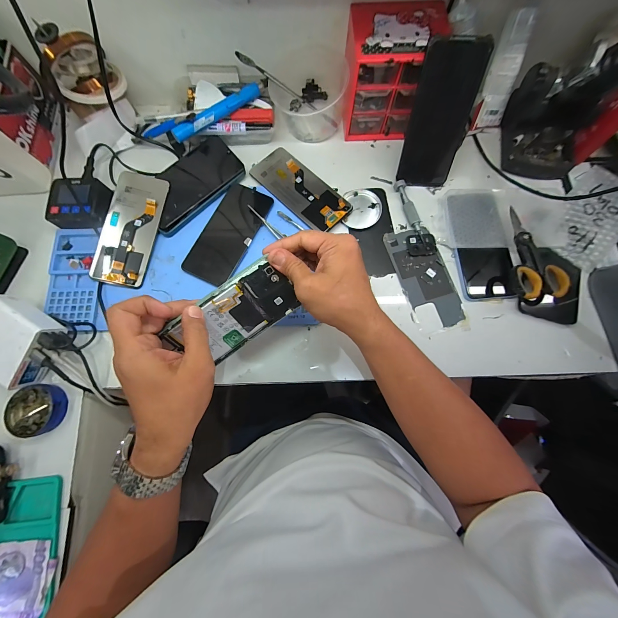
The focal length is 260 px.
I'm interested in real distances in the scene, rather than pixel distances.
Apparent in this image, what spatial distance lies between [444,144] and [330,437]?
46.3cm

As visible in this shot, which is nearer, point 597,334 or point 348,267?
point 348,267

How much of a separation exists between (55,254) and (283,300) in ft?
1.120

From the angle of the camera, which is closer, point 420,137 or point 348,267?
point 348,267

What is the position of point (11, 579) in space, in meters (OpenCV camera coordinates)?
(-0.335, 0.305, 0.297)

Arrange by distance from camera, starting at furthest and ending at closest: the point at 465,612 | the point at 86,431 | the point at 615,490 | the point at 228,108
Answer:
the point at 615,490 → the point at 228,108 → the point at 86,431 → the point at 465,612

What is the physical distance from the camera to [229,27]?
0.376 meters

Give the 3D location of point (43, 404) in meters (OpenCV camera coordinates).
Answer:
(-0.346, 0.123, 0.342)

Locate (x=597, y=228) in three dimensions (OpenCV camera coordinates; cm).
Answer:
(43.5, -12.1, 39.7)

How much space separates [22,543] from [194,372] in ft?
1.069

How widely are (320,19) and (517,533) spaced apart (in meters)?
0.645

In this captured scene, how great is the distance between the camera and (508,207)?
39.5 centimetres

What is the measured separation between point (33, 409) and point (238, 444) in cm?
28.1

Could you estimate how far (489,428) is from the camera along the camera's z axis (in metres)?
0.278

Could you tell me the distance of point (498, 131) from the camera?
449 mm

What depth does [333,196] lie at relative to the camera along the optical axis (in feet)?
1.326

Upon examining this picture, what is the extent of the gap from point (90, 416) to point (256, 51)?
576 millimetres

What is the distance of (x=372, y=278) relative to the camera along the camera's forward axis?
388 mm

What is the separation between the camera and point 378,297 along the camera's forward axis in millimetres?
384

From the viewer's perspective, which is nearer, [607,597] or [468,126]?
[607,597]

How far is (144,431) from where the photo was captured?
0.716ft

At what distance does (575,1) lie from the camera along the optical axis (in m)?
0.394

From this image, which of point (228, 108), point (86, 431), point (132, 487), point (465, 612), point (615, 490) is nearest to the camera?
point (465, 612)
